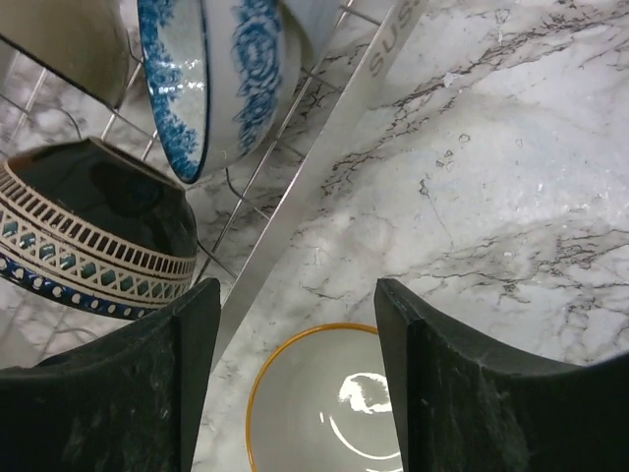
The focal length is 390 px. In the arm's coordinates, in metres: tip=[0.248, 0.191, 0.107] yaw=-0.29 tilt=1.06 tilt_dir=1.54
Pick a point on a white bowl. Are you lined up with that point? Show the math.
White bowl: pixel (319, 415)
Going straight down, the gripper lands at: (366, 284)
Gap right in the image ≈ -0.021 m
Gap up in the image ≈ -0.072 m
Image right, in the arm's axes = (cos(yaw), sin(yaw)) = (cos(-0.29), sin(-0.29)) = (0.958, -0.286)
Image up, in the arm's axes = (-sin(yaw), cos(yaw)) = (0.286, 0.958)
Move = gap right × image right + gap up × image up = -0.021 × (0.958, -0.286) + (-0.072) × (0.286, 0.958) = (-0.041, -0.063) m
Target = tip + move = (0.248, 0.191) + (-0.041, -0.063) = (0.207, 0.128) m
Distance to move = √((-0.041)² + (-0.063)²) = 0.075 m
Lined up (within 0.02 m)? 0.075 ≥ 0.02, so no
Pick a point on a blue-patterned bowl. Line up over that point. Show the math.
Blue-patterned bowl: pixel (214, 54)
Going straight down, the gripper lands at: (366, 284)
Gap right in the image ≈ -0.014 m
Gap up in the image ≈ 0.078 m
Image right, in the arm's axes = (cos(yaw), sin(yaw)) = (cos(-0.29), sin(-0.29)) = (0.958, -0.286)
Image up, in the arm's axes = (-sin(yaw), cos(yaw)) = (0.286, 0.958)
Move = gap right × image right + gap up × image up = -0.014 × (0.958, -0.286) + 0.078 × (0.286, 0.958) = (0.009, 0.079) m
Target = tip + move = (0.248, 0.191) + (0.009, 0.079) = (0.257, 0.270) m
Distance to move = √(0.009² + 0.079²) = 0.080 m
Lined up before moving (within 0.02 m)? 0.080 ≥ 0.02, so no
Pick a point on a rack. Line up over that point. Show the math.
Rack: pixel (296, 143)
Going straight down, the gripper lands at: (366, 284)
Gap right in the image ≈ -0.044 m
Gap up in the image ≈ 0.093 m
Image right, in the arm's axes = (cos(yaw), sin(yaw)) = (cos(-0.29), sin(-0.29)) = (0.958, -0.286)
Image up, in the arm's axes = (-sin(yaw), cos(yaw)) = (0.286, 0.958)
Move = gap right × image right + gap up × image up = -0.044 × (0.958, -0.286) + 0.093 × (0.286, 0.958) = (-0.016, 0.102) m
Target = tip + move = (0.248, 0.191) + (-0.016, 0.102) = (0.232, 0.293) m
Distance to move = √((-0.016)² + 0.102²) = 0.103 m
Lined up before moving (within 0.02 m)? 0.103 ≥ 0.02, so no
